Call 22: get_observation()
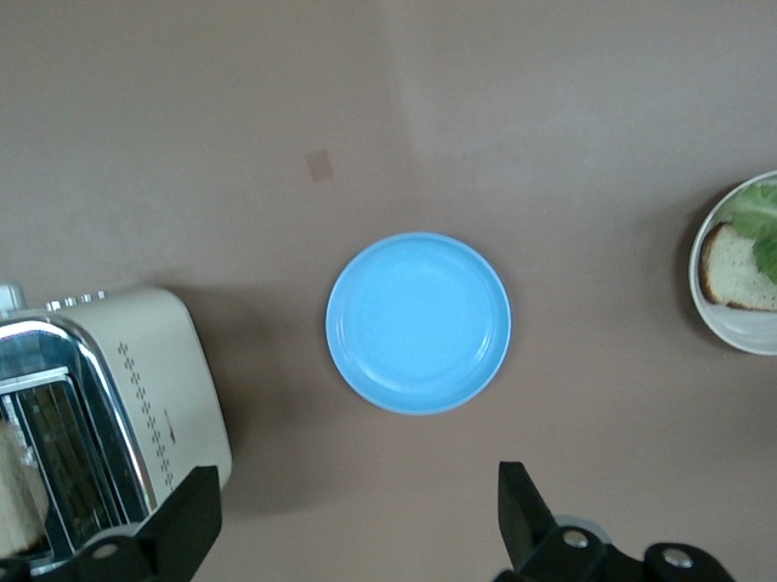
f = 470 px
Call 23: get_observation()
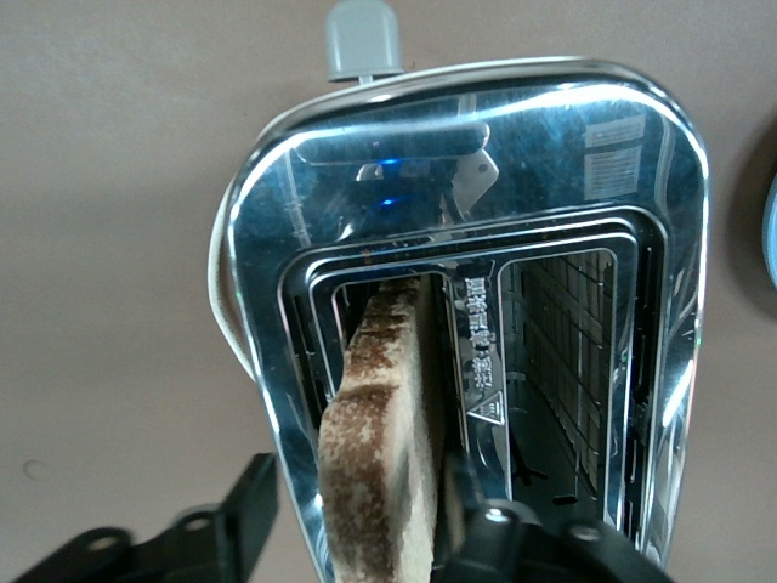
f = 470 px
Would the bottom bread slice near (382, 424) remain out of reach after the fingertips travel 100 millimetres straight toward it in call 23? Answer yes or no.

no

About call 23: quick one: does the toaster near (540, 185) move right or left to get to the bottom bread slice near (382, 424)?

left

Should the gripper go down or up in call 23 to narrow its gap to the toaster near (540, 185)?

up

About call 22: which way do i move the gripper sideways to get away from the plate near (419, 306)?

left

